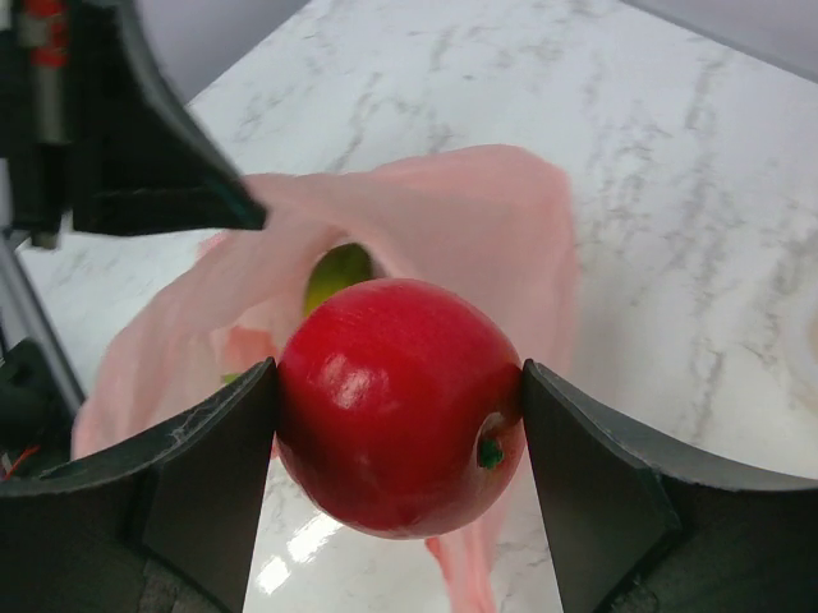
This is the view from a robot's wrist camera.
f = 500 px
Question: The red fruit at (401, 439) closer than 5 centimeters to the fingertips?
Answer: Yes

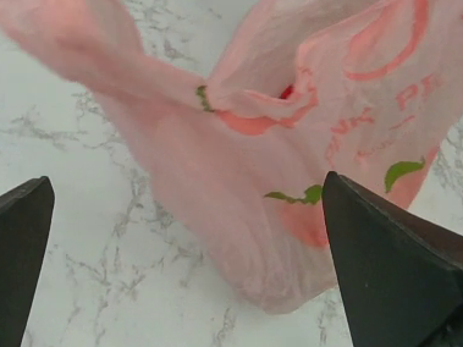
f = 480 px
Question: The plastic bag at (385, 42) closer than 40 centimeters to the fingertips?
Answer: Yes

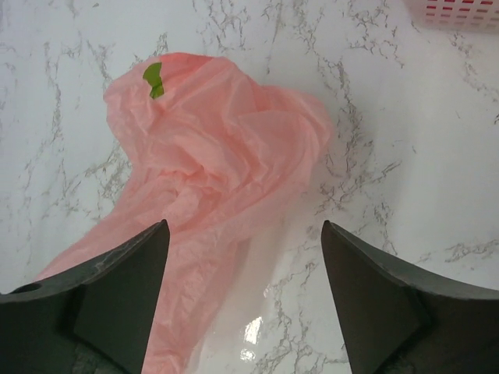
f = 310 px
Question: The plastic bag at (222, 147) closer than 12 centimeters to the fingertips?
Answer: Yes

